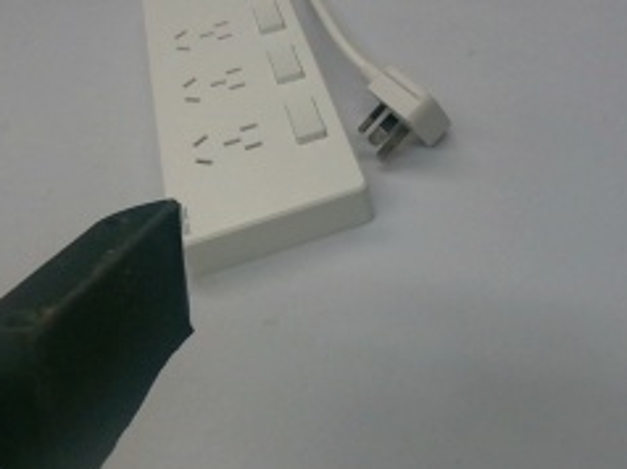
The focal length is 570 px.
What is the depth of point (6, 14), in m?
0.395
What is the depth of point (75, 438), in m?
0.065
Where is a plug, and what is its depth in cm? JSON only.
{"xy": [407, 114], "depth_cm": 25.9}
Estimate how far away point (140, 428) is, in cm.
21.1
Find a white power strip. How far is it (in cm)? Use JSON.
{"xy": [264, 175], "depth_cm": 25.1}
